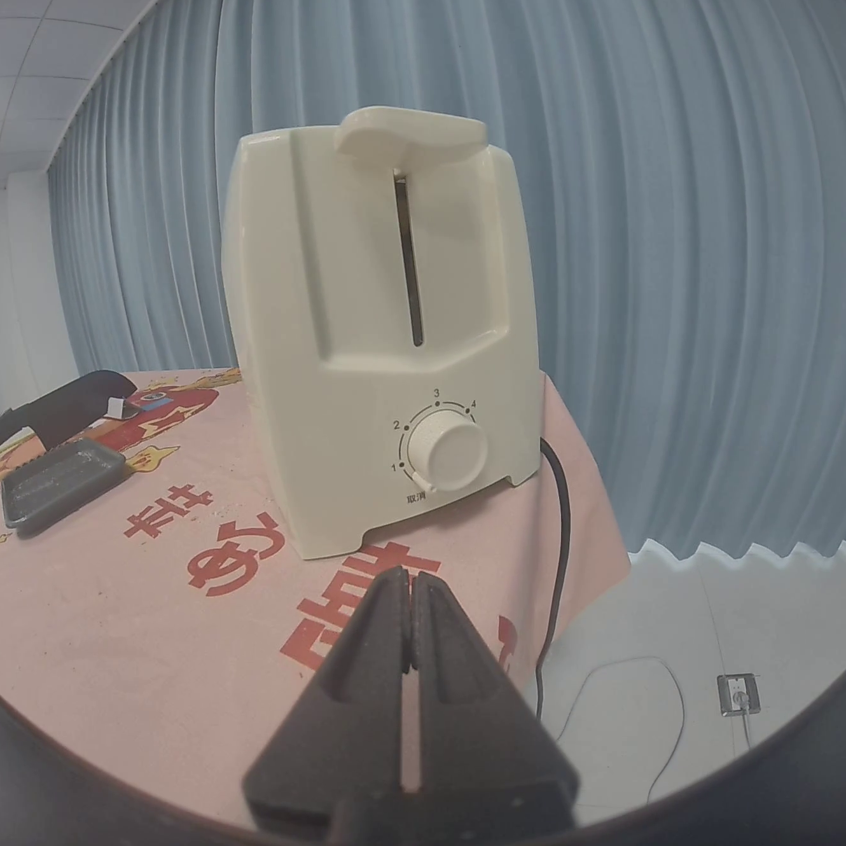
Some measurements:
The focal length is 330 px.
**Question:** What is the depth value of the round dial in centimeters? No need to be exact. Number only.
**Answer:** 12

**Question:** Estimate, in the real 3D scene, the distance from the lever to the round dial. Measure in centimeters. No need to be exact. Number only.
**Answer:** 11

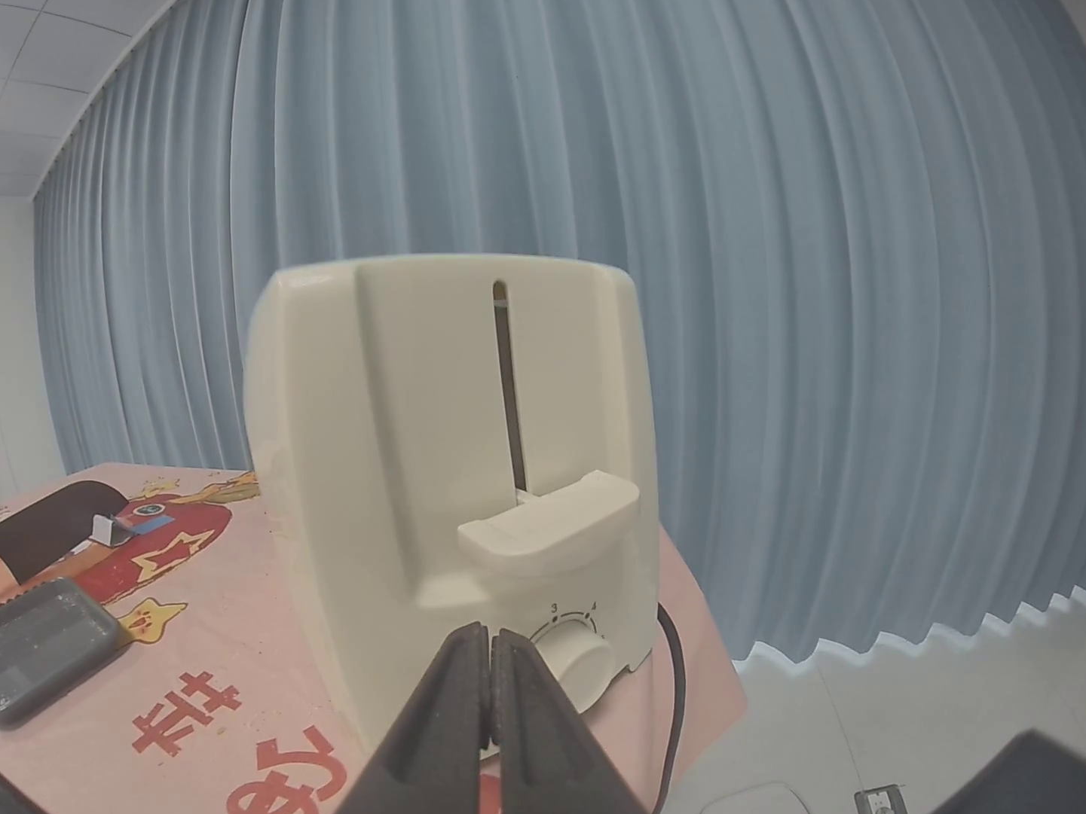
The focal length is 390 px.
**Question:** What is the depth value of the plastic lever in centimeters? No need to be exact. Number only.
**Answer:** 10

